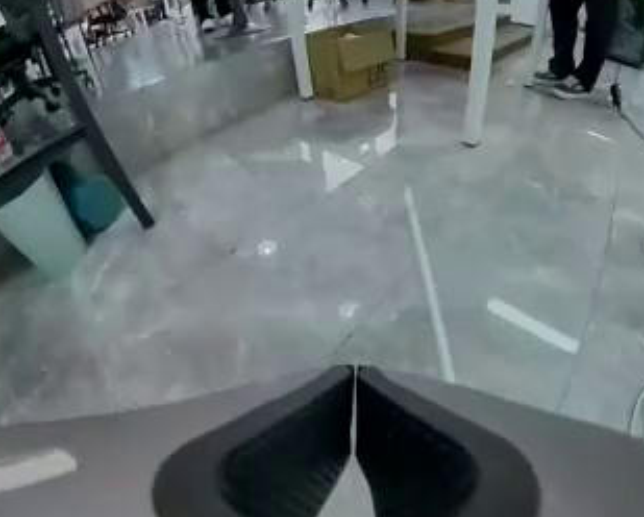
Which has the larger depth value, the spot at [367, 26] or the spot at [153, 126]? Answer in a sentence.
The spot at [367, 26] is the more distant one.
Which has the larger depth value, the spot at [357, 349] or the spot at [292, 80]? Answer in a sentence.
The spot at [292, 80] is the more distant one.
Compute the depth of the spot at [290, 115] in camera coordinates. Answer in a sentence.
The spot at [290, 115] sits about 4.7 feet away.
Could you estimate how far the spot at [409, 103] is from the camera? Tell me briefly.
Estimated at 4.5 feet.
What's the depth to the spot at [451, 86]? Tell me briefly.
Close to 4.9 feet.
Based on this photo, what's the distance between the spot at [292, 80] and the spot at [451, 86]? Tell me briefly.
3.0 feet
